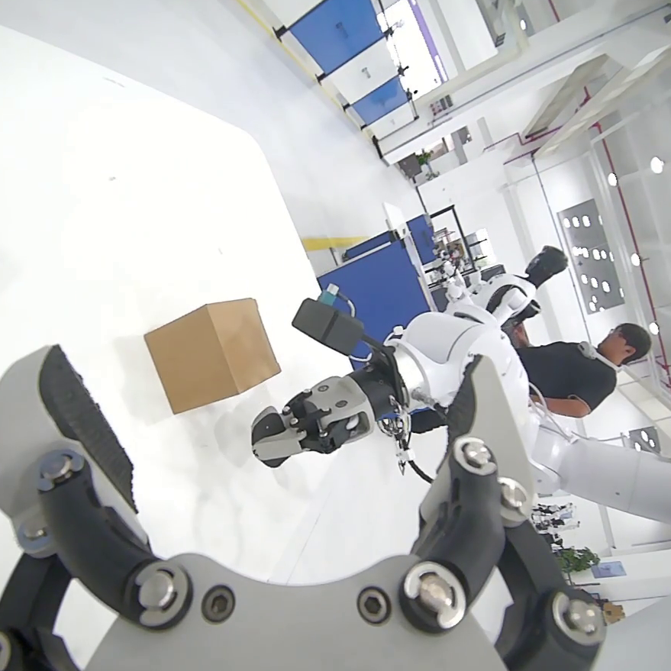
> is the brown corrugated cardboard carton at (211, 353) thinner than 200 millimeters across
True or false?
True
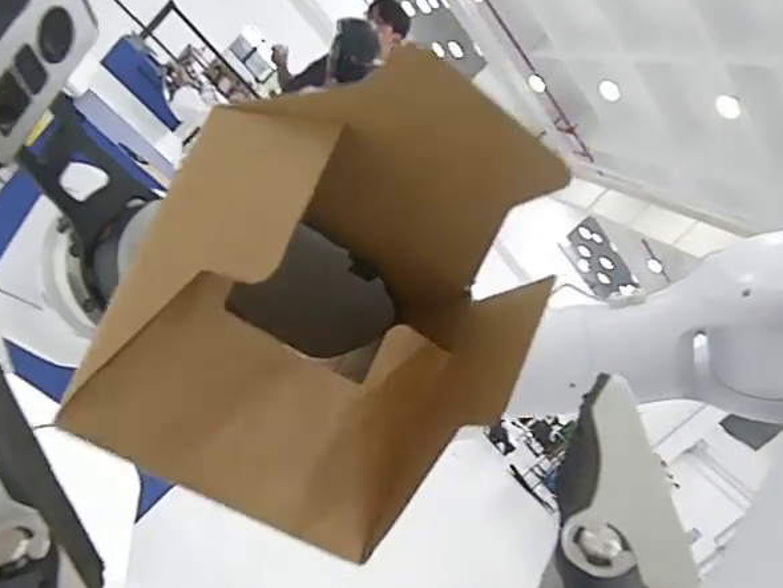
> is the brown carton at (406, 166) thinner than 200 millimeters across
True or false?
True
